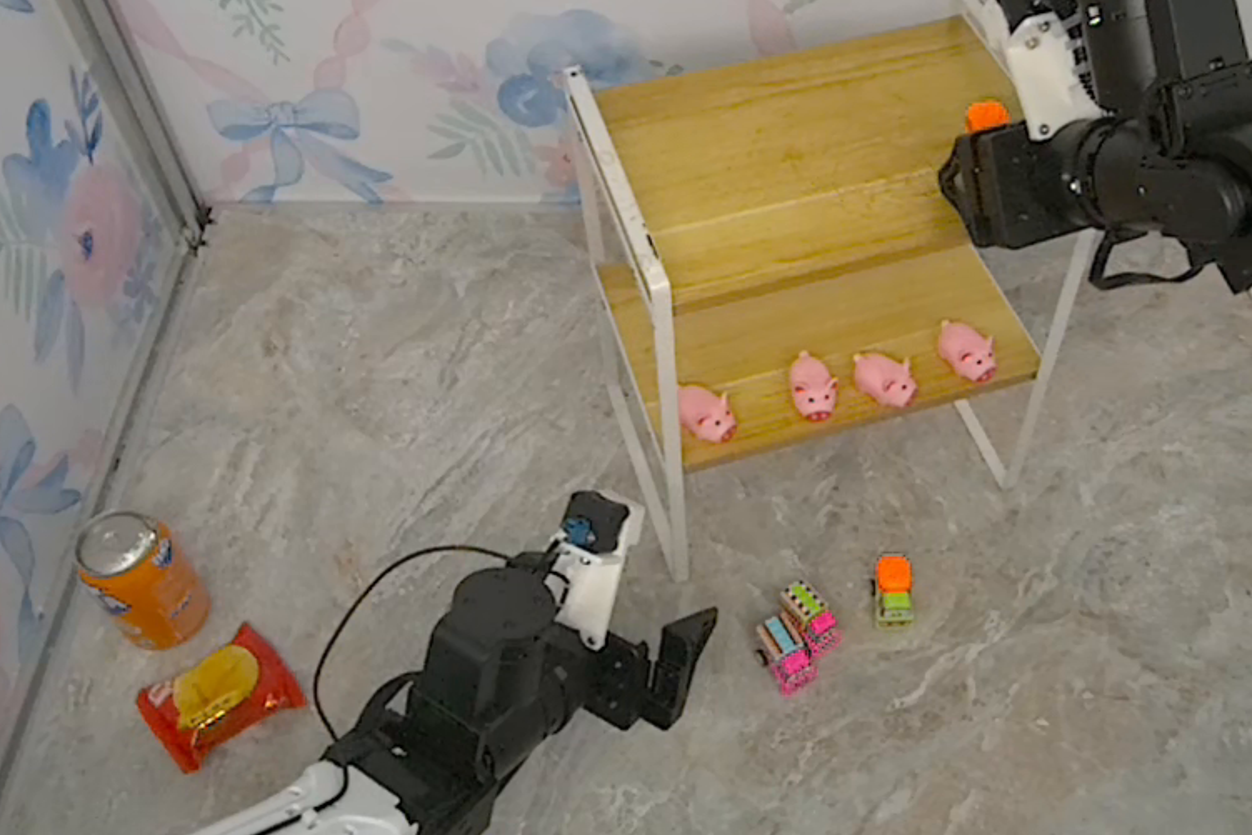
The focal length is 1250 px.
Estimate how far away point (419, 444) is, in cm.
106.1
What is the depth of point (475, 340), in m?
1.125
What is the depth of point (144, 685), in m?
0.915
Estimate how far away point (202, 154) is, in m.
1.202
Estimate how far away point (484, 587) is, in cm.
68.6
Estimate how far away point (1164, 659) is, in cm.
94.0
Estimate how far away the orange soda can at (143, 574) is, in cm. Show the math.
Physical size ≈ 11.6 cm
Endpoints: (87, 518), (199, 630)
Size in pixels = √((199 − 87)² + (630 − 518)²) = 158 px
Depth = focal length × physical size / size in pixels = 1250 × 11.6 / 158 = 91.8 cm
